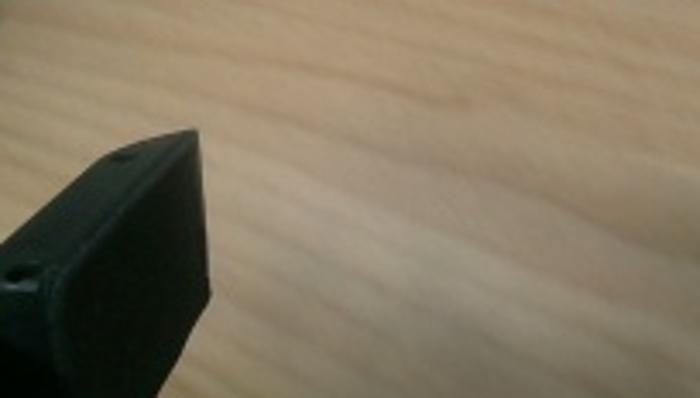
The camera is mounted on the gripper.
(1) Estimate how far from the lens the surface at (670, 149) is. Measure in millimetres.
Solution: The camera is 138 mm from the surface at (670, 149).
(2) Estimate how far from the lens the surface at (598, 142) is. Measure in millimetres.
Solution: The camera is 142 mm from the surface at (598, 142).
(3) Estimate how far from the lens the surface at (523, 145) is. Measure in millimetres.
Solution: The camera is 145 mm from the surface at (523, 145).
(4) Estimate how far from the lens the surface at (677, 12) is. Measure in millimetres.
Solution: The camera is 154 mm from the surface at (677, 12).
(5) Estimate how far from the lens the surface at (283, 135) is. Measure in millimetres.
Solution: The camera is 157 mm from the surface at (283, 135).
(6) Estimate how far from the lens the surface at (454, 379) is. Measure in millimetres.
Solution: The camera is 125 mm from the surface at (454, 379).
